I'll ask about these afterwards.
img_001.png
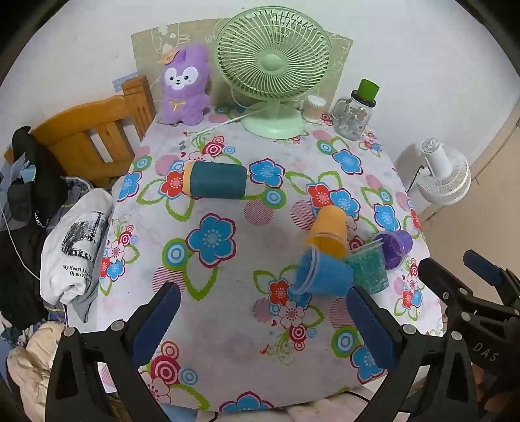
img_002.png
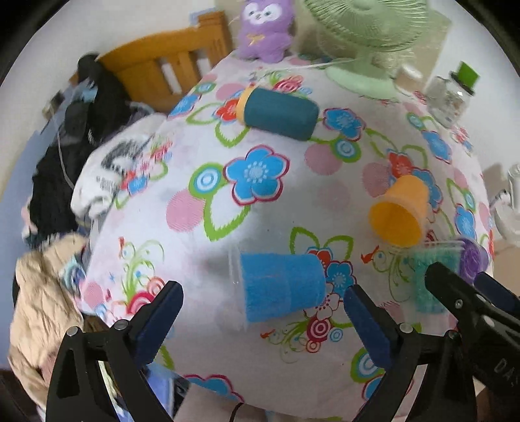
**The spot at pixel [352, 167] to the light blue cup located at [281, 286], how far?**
0.197 m.

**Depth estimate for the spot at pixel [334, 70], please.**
0.319 m.

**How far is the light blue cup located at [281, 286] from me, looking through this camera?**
0.151 m.

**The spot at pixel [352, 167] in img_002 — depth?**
0.250 m.

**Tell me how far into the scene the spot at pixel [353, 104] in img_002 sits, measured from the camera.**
0.296 m.

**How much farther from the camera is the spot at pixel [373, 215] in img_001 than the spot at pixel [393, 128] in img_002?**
0.113 m.

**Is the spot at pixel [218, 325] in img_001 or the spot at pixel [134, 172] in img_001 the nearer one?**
The spot at pixel [218, 325] in img_001.

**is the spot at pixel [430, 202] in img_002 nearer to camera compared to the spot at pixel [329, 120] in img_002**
Yes.

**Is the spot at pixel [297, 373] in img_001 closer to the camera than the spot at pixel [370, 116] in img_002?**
Yes.

